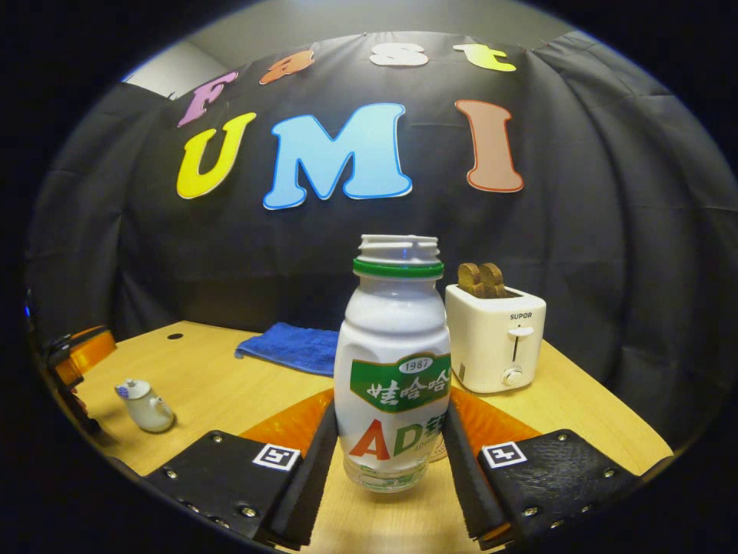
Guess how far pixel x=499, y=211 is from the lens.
Roughly 47.6 cm.

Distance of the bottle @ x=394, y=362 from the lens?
Roughly 8.5 cm.

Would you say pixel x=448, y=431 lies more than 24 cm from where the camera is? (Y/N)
N.

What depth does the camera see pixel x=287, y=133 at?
Roughly 49.6 cm.

